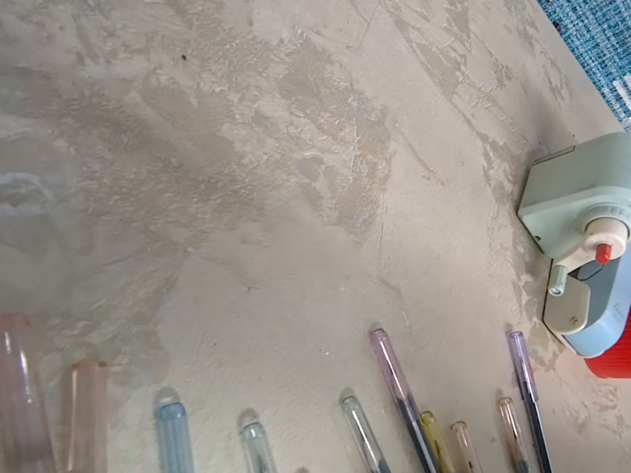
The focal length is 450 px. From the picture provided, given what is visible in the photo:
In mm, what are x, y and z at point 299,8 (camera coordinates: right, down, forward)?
(-4, -104, 239)

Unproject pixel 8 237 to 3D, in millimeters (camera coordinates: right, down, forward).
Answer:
(-87, 2, 155)

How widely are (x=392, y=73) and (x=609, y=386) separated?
12.52 inches

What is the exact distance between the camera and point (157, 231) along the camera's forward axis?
6.97 inches

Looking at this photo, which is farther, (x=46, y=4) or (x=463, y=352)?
(x=463, y=352)

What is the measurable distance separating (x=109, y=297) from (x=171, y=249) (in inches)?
0.99

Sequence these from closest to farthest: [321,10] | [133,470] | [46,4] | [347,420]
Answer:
[133,470] < [46,4] < [347,420] < [321,10]

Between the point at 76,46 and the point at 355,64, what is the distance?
0.420 ft

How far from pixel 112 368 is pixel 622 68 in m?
0.57

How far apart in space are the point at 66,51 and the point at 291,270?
0.10 metres

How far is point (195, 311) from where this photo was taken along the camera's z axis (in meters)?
0.18

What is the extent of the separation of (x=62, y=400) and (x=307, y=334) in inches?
3.39

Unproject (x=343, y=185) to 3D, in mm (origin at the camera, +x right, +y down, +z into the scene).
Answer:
(16, -23, 228)

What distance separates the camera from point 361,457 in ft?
0.65

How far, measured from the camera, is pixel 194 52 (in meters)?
0.20

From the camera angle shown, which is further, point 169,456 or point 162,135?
point 162,135

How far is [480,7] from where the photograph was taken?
0.34 m

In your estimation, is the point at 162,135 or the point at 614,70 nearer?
the point at 162,135

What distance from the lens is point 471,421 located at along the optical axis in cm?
24.3

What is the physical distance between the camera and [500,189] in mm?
308

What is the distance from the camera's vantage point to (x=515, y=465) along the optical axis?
0.26 meters

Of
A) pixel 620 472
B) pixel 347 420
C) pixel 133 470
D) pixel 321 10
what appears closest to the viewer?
pixel 133 470

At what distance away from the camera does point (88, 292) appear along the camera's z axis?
16.2 centimetres
